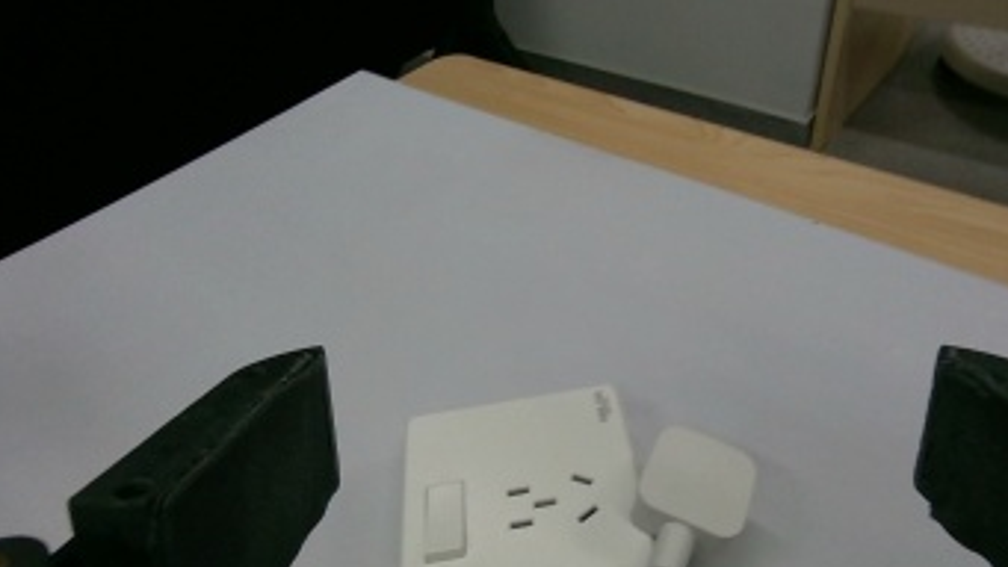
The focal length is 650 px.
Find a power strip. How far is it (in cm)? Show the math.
Pixel: (524, 547)
Endpoints: (406, 534), (642, 534)
Apparent span = 642 - 406 = 236 px
Physical span ≈ 8.1 cm
Depth = focal length · physical span / apparent span = 650 · 8.1 / 236 = 22.3 cm
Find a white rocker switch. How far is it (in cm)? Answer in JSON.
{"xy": [447, 494], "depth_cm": 23.1}
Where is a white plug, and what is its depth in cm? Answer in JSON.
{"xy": [699, 476], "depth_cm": 21.3}
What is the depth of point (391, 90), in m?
0.52
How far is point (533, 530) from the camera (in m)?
0.22
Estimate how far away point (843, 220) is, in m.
0.39
